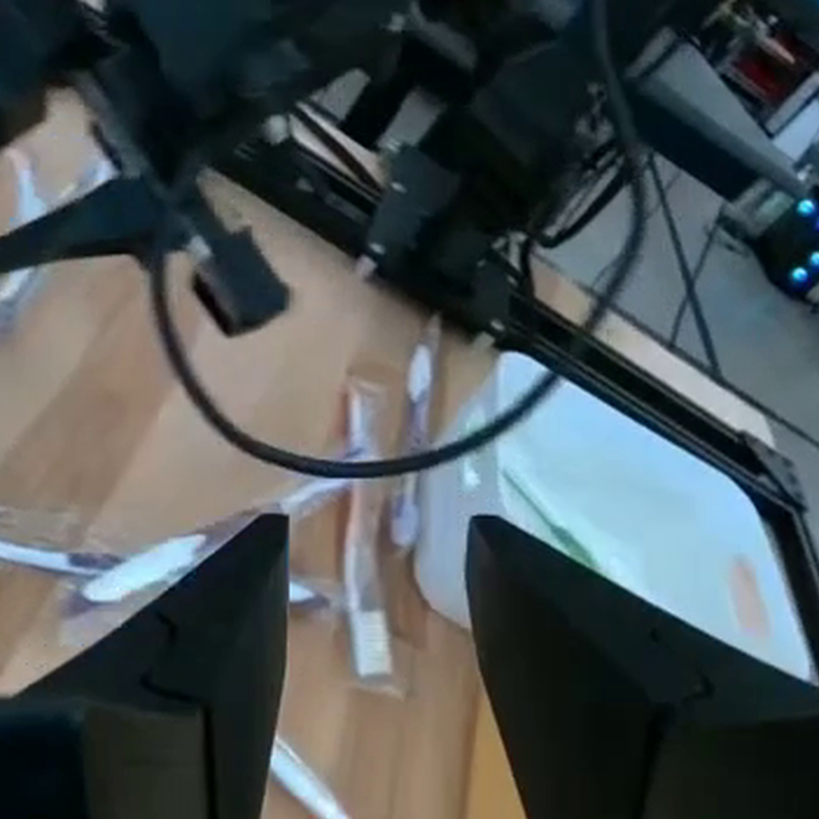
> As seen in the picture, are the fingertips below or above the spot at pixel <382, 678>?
above
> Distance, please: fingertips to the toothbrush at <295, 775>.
~215 millimetres
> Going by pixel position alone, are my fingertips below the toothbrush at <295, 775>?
no
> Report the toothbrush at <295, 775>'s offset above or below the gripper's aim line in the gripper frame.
down: 174 millimetres
